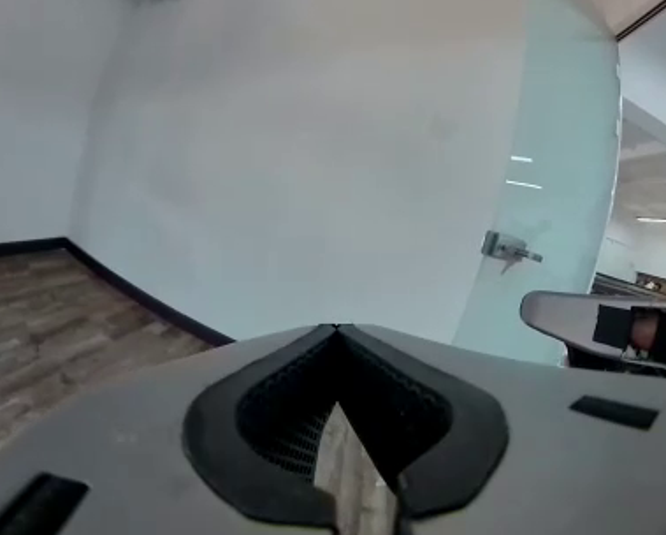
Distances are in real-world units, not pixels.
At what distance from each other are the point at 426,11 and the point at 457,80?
0.420 meters

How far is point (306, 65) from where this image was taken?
1.051 metres

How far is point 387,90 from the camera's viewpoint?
1.041 m

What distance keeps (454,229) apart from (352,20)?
1175mm

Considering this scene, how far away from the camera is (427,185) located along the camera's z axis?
1.136m

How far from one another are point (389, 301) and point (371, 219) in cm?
40.6

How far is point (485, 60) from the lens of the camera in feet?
3.053

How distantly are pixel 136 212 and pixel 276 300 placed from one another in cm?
102.6

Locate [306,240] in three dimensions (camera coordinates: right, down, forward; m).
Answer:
(-0.126, -0.128, 1.271)

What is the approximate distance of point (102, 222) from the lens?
1446mm

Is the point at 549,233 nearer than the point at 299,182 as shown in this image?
Yes

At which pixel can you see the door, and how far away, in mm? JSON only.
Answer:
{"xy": [563, 171], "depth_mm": 787}

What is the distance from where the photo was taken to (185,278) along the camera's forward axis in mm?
1425

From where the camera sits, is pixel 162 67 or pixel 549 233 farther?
pixel 162 67

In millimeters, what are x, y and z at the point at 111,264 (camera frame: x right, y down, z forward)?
(-1475, 63, 1505)

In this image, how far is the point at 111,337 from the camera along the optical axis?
1.186 m

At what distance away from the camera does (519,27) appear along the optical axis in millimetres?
840
